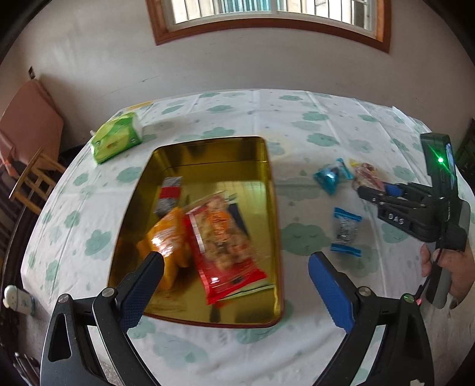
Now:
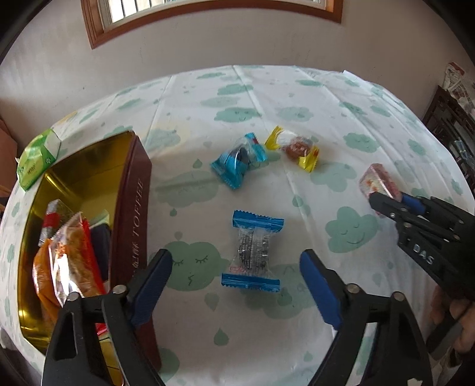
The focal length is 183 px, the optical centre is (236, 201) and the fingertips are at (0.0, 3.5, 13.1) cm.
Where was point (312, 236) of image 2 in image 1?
[374, 230]
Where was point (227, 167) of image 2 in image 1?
[326, 179]
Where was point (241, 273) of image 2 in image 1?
[342, 243]
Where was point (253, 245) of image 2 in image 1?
[348, 228]
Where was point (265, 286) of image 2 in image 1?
[354, 253]
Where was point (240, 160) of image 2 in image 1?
[337, 176]
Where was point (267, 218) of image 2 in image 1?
[352, 215]
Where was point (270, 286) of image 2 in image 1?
[356, 253]
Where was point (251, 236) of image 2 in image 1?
[347, 223]
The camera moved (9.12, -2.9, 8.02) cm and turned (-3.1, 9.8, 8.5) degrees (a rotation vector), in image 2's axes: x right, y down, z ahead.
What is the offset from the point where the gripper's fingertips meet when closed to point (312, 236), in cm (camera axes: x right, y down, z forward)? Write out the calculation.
Match in image 1: (374, 230)
Lens distortion: noticeable, but triangulation still works here
With the camera's turn undone = (374, 230) rotated by (3.1, -9.8, -8.5) degrees = (331, 201)
Disparity in y = 201 - 236 = -35 px
Pixels from centre = 201 - 201 = 0 px
Depth = (focal length × move down - pixels from centre × move ahead) / disparity = (183 × (-2.9) - 0 × 8.02) / (-35) = (-530.7 - 0) / (-35) = -530.7 / (-35) = 15.2 cm
Right of the camera ≈ 6.8 cm
Down from the camera ≈ 3.1 cm
Offset = (right, down, depth) - fingertips = (6.8, 3.1, 15.2) - (0.0, 3.5, 13.1) = (6.8, -0.4, 2.1) cm
Would the fingertips close on that exact spot? no
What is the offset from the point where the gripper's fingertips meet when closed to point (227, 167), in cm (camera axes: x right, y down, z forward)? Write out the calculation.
Match in image 1: (326, 179)
Lens distortion: too large to triangulate
Estimated depth ≈ 17.5 cm
Right of the camera = (x - centre x) × depth / focal length = (227 - 236) × 17.5 / 183 = -0.9 cm
Down from the camera = (y - centre y) × depth / focal length = (167 - 201) × 17.5 / 183 = -3.3 cm
Offset = (right, down, depth) - fingertips = (-0.9, -3.3, 17.5) - (0.0, 3.5, 13.1) = (-0.9, -6.8, 4.4) cm
Would the fingertips close on that exact spot? no
